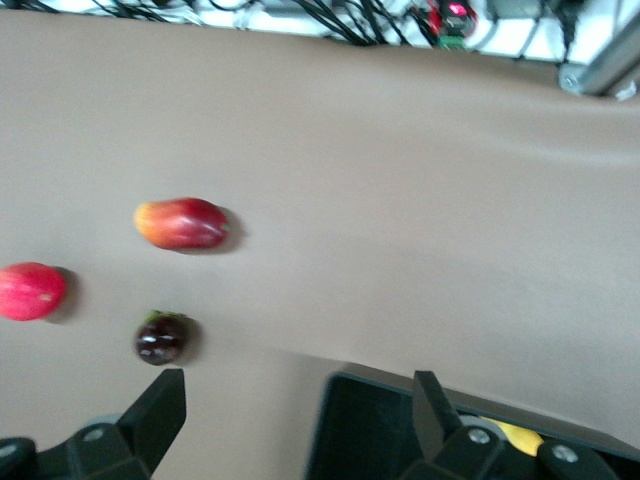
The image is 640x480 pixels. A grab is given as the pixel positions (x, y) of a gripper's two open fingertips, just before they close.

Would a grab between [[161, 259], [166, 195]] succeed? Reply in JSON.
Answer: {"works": true}

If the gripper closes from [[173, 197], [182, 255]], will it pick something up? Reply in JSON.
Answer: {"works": true}

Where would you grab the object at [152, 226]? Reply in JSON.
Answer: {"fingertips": [[185, 193], [186, 258]]}

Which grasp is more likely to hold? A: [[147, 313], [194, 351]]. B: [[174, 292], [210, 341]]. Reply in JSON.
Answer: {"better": "A", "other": "misses"}

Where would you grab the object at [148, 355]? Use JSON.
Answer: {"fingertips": [[160, 305], [172, 370]]}

